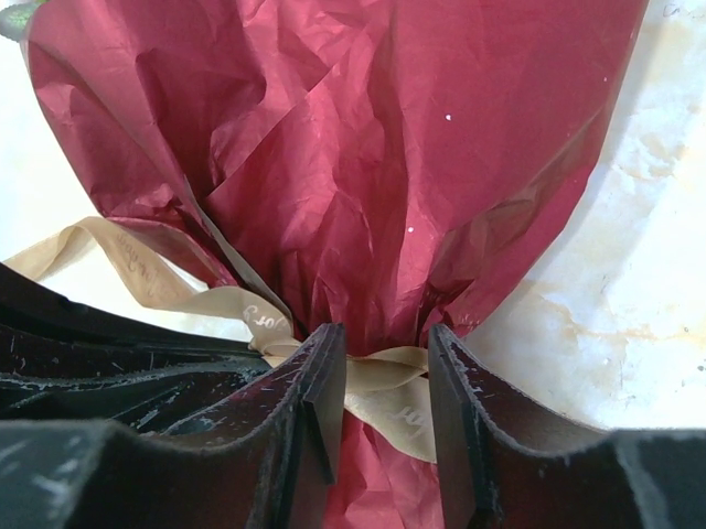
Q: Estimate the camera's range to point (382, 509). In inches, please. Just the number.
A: 8.1
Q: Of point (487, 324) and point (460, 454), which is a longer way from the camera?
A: point (487, 324)
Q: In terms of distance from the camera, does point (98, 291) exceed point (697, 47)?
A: Yes
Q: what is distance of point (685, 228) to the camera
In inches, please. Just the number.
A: 7.5
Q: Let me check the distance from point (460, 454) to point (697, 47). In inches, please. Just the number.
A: 8.7
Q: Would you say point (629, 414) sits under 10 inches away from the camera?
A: Yes
